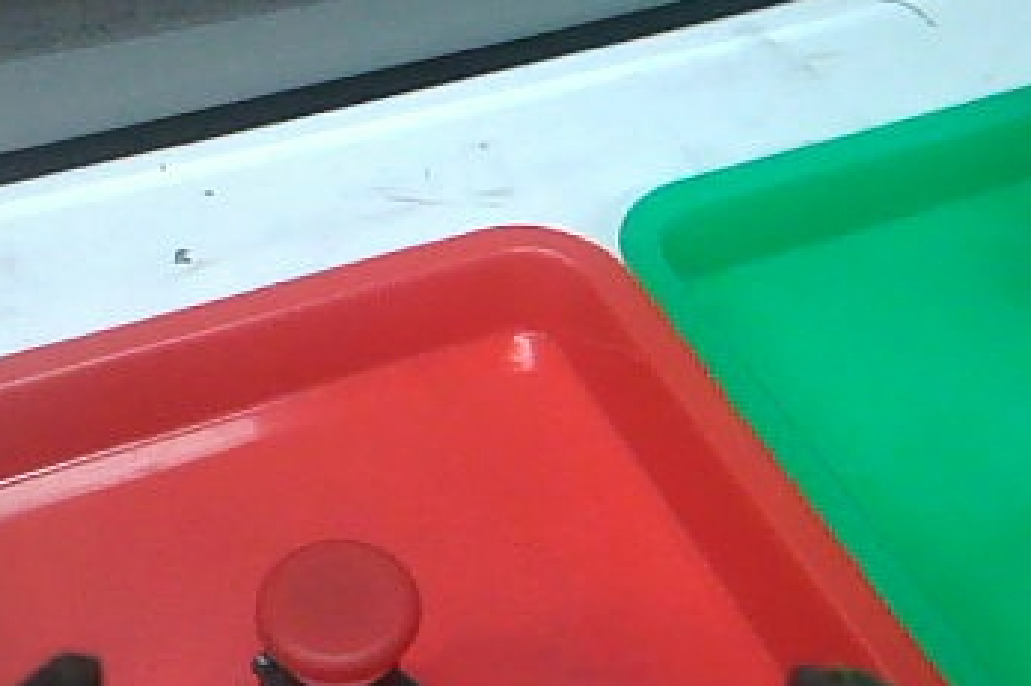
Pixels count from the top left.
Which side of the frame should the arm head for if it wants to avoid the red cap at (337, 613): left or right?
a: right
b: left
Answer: a
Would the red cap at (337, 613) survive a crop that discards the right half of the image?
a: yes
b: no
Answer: a
